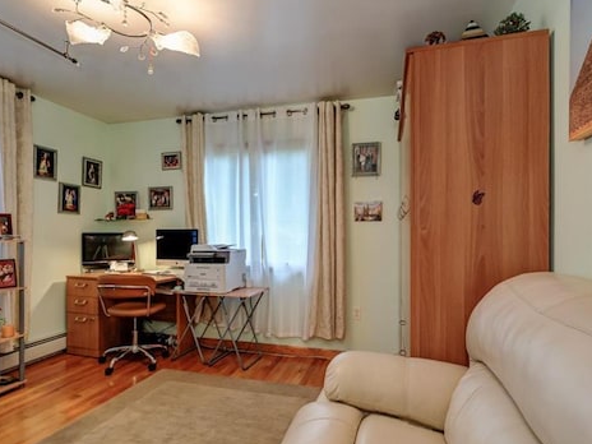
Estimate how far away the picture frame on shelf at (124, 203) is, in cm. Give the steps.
Edges: (125, 191), (125, 219)
True span ≈ 32.1 cm
Span in pixels = 219 - 191 = 28 px
Focal length ≈ 340 px
Depth = focal length * true span / span in pixels = 340 * 32.1 / 28 = 389.8 cm
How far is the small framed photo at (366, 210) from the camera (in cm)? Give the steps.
Edges: (353, 211), (382, 211)
True span ≈ 28.1 cm
Span in pixels = 382 - 353 = 29 px
Depth = focal length * true span / span in pixels = 340 * 28.1 / 29 = 329.4 cm
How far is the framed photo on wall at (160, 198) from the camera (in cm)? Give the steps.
Edges: (148, 198), (173, 198)
True span ≈ 28.1 cm
Span in pixels = 173 - 148 = 25 px
Depth = focal length * true span / span in pixels = 340 * 28.1 / 25 = 382.2 cm
